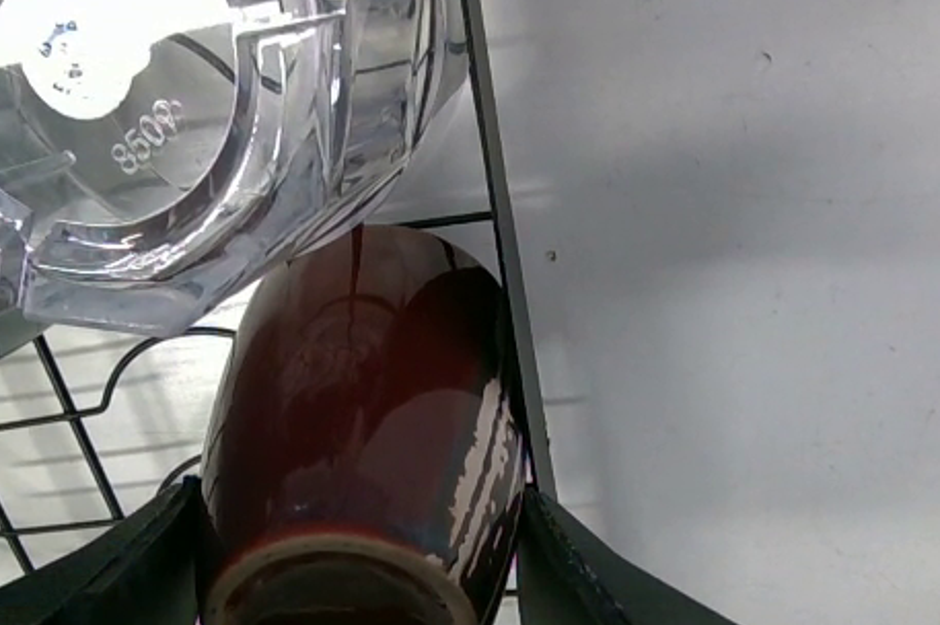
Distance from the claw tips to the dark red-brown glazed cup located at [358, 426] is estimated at 1.2 inches.
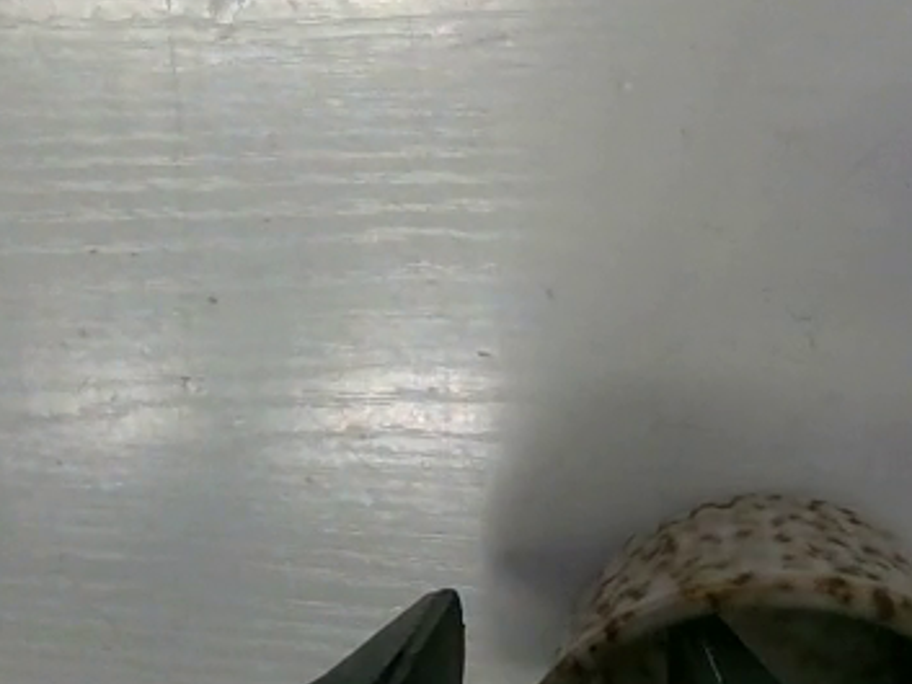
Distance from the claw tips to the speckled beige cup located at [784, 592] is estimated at 1.6 inches.
